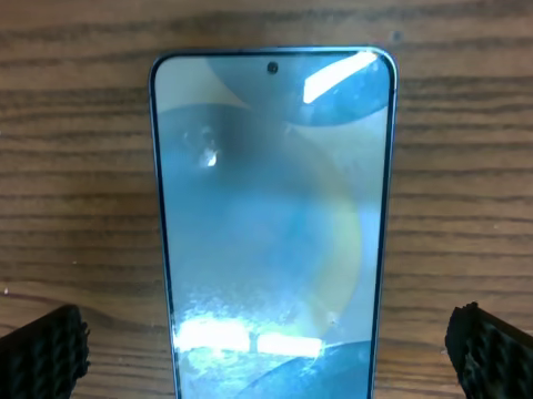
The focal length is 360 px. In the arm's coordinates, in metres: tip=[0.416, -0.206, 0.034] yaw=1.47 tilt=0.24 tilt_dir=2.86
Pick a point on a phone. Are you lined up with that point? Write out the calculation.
Phone: pixel (273, 116)
Going straight down, the gripper lands at: (254, 279)
Gap right in the image ≈ 0.006 m
Gap up in the image ≈ 0.055 m
Image right, in the arm's axes = (cos(yaw), sin(yaw)) = (cos(1.47), sin(1.47)) = (0.101, 0.995)
Image up, in the arm's axes = (-sin(yaw), cos(yaw)) = (-0.995, 0.101)
Move = gap right * image right + gap up * image up = 0.006 * (0.101, 0.995) + 0.055 * (-0.995, 0.101) = (-0.054, 0.012) m
Target = tip + move = (0.416, -0.206) + (-0.054, 0.012) = (0.362, -0.194) m
Length of the move = sqrt((-0.054)^2 + 0.012^2) = 0.055 m
Lined up (within 0.02 m)? 0.055 >= 0.02, so no
